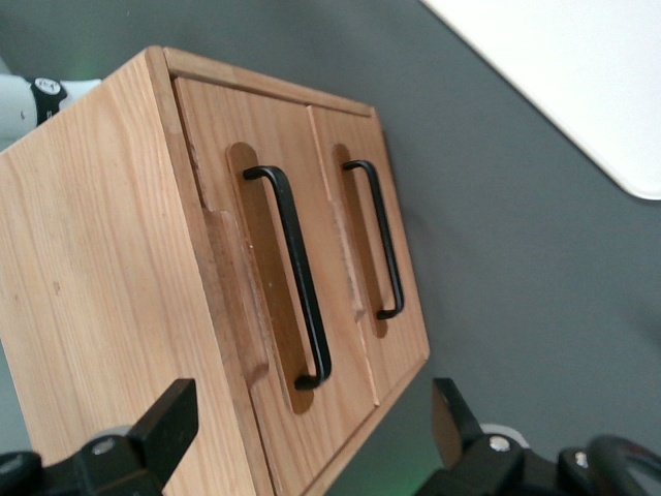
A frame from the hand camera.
* **estimated 3D distance, the thin black handle near (x=302, y=270) to the point at (x=254, y=254):** 36 mm
* **closer to camera (the thin black handle near (x=302, y=270) vs the point at (x=374, y=83)):** the thin black handle near (x=302, y=270)
* **3D dist the point at (x=561, y=242) to the point at (x=195, y=62):** 407 mm
* **farther from lens, the point at (x=278, y=100) or the point at (x=195, y=62):** the point at (x=278, y=100)
* **nearer item, the point at (x=561, y=242) vs the point at (x=254, y=254):** the point at (x=254, y=254)
* **the point at (x=113, y=329) depth (from camera):** 305 mm
* **the point at (x=507, y=364) depth value:** 501 mm
